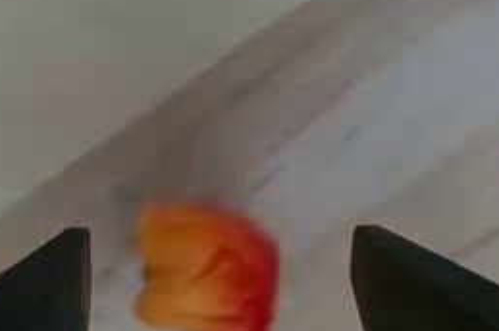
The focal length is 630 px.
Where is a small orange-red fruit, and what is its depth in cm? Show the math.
Location: (207, 276)
Edge pixels: (144, 278), (278, 281)
Span in the image = √((278 - 144)² + (281 - 278)²) = 134 px
Actual span ≈ 2.6 cm
Distance = focal length × actual span / span in the image = 630 × 2.6 / 134 = 12.2 cm
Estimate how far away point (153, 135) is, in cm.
12.7
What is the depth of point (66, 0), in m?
0.117
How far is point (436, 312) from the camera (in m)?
0.079
